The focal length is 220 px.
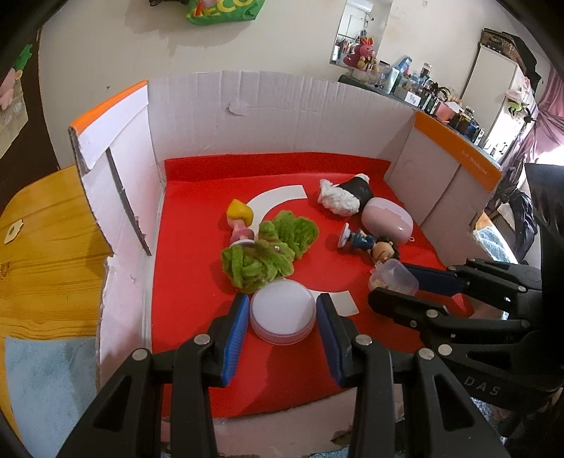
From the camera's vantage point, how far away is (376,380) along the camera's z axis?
5.5cm

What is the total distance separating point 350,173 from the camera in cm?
23.6

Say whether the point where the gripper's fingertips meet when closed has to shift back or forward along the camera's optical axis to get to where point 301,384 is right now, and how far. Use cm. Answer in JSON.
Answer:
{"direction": "back", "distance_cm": 2.9}

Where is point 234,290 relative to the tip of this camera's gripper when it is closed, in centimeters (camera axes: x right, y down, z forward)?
(-3.1, -0.6, 0.4)

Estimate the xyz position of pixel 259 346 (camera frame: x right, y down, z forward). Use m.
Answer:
(-0.013, 0.058, 0.114)

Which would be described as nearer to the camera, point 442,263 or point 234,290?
point 234,290

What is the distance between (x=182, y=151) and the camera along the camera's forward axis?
0.168 metres

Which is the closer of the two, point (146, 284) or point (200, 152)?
point (146, 284)

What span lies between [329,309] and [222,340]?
0.053m

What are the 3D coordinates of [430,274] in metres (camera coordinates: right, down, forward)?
(0.107, 0.021, 0.130)

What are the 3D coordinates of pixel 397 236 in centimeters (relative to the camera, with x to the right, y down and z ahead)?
(9.8, -0.7, 16.6)

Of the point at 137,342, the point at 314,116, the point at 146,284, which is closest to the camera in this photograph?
the point at 137,342

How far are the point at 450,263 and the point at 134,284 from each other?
10.59 inches

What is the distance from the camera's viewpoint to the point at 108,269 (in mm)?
80

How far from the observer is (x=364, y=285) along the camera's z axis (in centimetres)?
15.1

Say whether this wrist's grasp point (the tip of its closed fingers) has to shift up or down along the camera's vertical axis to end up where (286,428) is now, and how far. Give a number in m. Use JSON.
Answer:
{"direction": "down", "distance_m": 0.055}

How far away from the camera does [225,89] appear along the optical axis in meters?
0.138

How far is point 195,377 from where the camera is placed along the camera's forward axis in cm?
5.6

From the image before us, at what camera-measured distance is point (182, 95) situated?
0.129 meters

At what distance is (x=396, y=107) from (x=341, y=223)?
0.147 m

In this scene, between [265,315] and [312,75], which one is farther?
[312,75]

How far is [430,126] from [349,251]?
16.8 centimetres

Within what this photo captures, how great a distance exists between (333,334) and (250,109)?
0.178 m

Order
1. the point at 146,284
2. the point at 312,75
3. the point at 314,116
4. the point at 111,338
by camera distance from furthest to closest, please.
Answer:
the point at 312,75
the point at 314,116
the point at 146,284
the point at 111,338

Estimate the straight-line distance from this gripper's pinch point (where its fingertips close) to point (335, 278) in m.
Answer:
0.045

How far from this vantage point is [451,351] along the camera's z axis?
0.210ft

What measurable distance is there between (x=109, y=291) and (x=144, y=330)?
4.0 centimetres
